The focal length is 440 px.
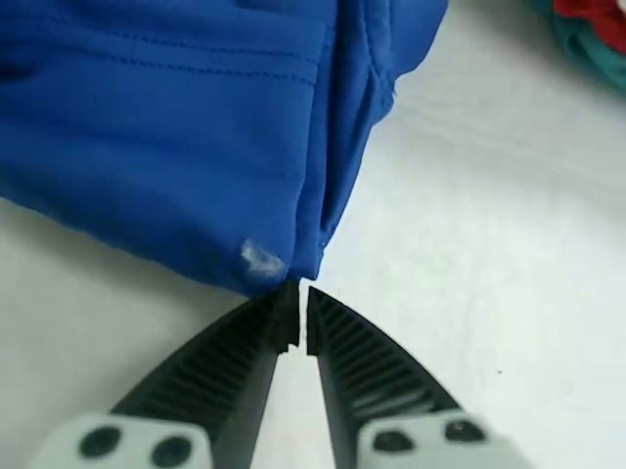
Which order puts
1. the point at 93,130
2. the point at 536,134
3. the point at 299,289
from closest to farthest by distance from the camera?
1. the point at 93,130
2. the point at 299,289
3. the point at 536,134

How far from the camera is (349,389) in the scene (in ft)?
0.296

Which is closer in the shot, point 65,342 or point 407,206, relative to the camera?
point 65,342

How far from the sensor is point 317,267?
0.133 m

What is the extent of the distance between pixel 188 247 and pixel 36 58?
2.61 inches

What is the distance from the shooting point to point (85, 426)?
2.88 inches

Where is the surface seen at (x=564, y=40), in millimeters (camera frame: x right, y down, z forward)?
(93, -75, 170)

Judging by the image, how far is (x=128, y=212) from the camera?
0.116m

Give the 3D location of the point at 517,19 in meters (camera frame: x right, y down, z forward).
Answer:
(0.078, -0.086, 0.176)

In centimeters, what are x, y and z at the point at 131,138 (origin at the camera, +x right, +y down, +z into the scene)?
(-5.2, -2.6, 12.0)

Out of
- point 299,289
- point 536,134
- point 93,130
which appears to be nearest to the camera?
point 93,130

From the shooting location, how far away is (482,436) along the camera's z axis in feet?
0.246

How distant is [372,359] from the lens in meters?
0.099

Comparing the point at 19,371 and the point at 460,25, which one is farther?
the point at 460,25

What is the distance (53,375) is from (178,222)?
0.057 meters

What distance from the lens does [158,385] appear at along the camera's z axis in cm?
8.7

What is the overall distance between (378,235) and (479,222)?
39 millimetres

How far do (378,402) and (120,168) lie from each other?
0.086 meters

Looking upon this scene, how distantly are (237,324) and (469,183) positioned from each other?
0.324ft

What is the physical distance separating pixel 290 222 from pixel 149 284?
4.8 cm

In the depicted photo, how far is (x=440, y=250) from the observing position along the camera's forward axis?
0.506ft

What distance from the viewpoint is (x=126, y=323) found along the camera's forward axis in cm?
13.0
